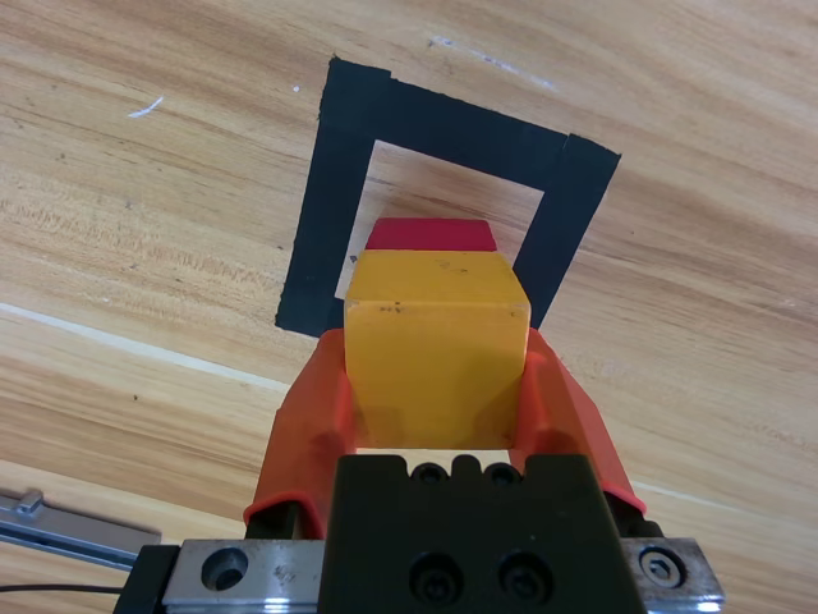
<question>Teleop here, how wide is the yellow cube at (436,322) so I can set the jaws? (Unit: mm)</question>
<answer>My estimate is 40 mm.</answer>
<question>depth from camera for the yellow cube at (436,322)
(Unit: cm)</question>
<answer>Depth: 11.0 cm.</answer>
